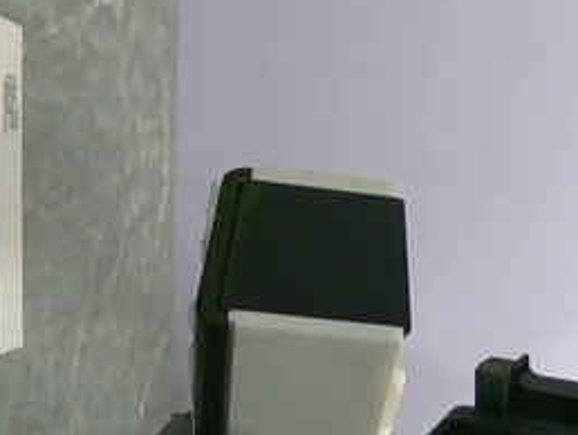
How far from the camera would you say the spot at pixel (547,411) is? 0.228 m.
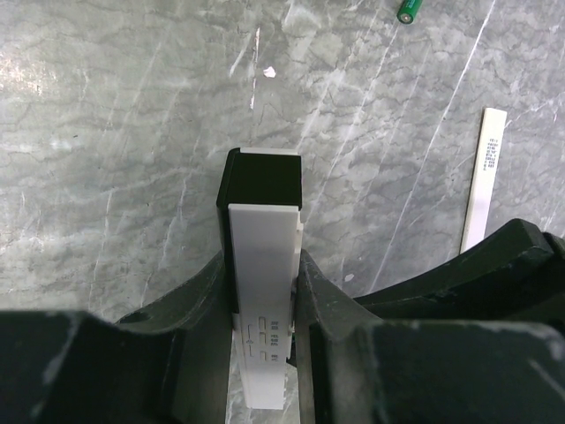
How far from the camera would you say the spot at pixel (375,187) is? 0.238 m.
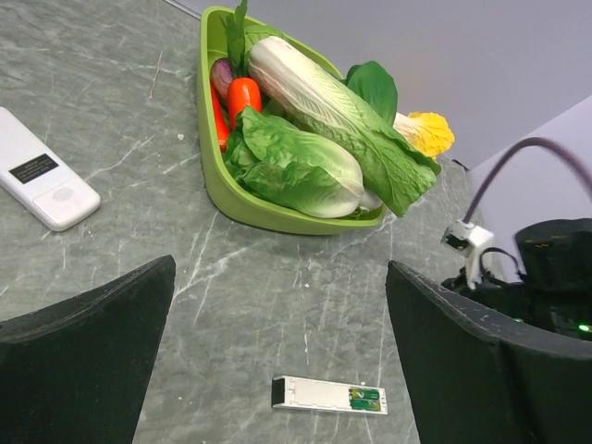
How far from the camera would you say the spot at pixel (435,192) is? 0.832 m.
